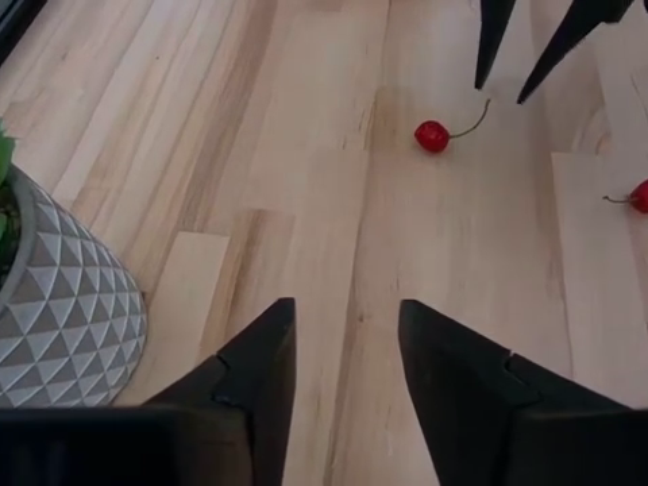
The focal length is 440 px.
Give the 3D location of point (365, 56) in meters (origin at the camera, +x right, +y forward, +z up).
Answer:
(0.038, 0.410, 0.175)

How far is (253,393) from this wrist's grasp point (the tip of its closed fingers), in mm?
52

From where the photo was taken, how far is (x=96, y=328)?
22.7cm

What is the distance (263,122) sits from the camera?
377mm

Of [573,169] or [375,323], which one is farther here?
[573,169]

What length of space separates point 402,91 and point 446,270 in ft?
0.57

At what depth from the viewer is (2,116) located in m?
0.40

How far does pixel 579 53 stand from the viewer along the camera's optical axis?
1.297 feet

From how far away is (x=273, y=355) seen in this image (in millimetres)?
73

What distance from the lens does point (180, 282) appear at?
1.008 feet

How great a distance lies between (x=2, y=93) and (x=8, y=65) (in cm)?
4.3

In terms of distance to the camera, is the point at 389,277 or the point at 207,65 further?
the point at 207,65

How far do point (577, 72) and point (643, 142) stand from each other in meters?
0.09

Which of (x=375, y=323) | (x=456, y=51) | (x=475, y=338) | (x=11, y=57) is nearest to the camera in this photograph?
(x=475, y=338)

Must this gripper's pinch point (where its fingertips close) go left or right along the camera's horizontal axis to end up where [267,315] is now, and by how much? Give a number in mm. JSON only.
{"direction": "left", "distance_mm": 18}

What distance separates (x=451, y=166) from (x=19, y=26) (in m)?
0.48

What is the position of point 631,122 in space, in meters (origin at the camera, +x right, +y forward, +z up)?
(0.244, 0.354, 0.096)

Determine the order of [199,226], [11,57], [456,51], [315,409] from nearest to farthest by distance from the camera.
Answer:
[315,409]
[199,226]
[456,51]
[11,57]

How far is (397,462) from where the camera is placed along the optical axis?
246 millimetres

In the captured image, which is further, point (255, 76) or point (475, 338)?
point (255, 76)

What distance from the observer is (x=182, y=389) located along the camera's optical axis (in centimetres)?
6.2

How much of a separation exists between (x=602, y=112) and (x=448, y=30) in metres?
0.16

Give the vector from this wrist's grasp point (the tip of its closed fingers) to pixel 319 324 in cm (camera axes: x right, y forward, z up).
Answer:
(-0.9, 17.7, -3.4)

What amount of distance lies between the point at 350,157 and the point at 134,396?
23.3 centimetres

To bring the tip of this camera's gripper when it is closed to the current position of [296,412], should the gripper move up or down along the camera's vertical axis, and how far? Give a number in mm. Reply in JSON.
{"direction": "down", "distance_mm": 82}

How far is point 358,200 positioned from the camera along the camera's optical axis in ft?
1.09

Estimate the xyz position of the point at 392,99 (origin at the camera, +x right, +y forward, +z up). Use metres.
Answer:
(0.059, 0.381, 0.124)
